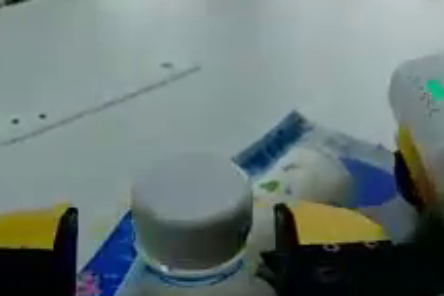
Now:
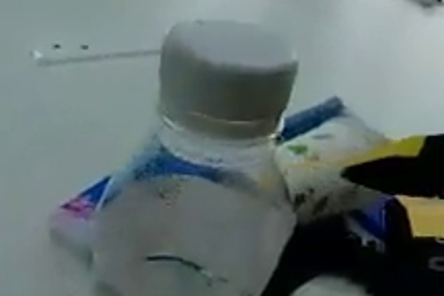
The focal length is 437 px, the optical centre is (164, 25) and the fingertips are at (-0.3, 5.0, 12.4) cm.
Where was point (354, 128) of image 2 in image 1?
[316, 148]
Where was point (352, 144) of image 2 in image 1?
[316, 171]
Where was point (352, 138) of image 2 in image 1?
[316, 163]
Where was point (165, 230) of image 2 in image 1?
out of view
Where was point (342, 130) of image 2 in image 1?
[305, 156]
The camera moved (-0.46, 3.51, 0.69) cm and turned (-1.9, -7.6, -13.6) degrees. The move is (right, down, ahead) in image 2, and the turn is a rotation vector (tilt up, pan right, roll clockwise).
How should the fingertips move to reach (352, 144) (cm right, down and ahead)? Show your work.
Same point in image 1: (316, 171)
Lens distortion: large, but it mostly cancels out here
Corrected for the turn = (316, 171) rotated by (1.9, 7.6, 13.6) degrees = (342, 202)
Shift in y = 202 - 144 = 58 px
Pixels from centre = 202 - 25 = 177 px
Depth = (focal length * move down - pixels from centre * move ahead) / shift = (437 * 3.51 - 177 * 0.69) / 58 = (1533.87 - 122.13) / 58 = 1411.74 / 58 = 24.3 cm
Right of the camera ~ 11.5 cm
Down from the camera ~ 7.3 cm
Offset = (right, down, depth) - fingertips = (11.5, 7.3, 24.3) - (-0.3, 5.0, 12.4) = (11.8, 2.3, 11.9) cm
Is that point where the fingertips would close? no
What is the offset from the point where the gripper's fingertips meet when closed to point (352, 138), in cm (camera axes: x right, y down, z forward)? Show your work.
Same point in image 1: (316, 163)
Lens distortion: large, but it mostly cancels out here
Corrected for the turn = (316, 163) rotated by (1.9, 7.6, 13.6) degrees = (344, 194)
Shift in y = 194 - 138 = 56 px
Pixels from centre = 194 - 25 = 169 px
Depth = (focal length * move down - pixels from centre * move ahead) / shift = (437 * 3.51 - 169 * 0.69) / 56 = (1533.87 - 116.61) / 56 = 1417.26 / 56 = 25.3 cm
Right of the camera ~ 11.9 cm
Down from the camera ~ 7.2 cm
Offset = (right, down, depth) - fingertips = (11.9, 7.2, 25.3) - (-0.3, 5.0, 12.4) = (12.2, 2.2, 12.9) cm
Is that point where the fingertips would close? no
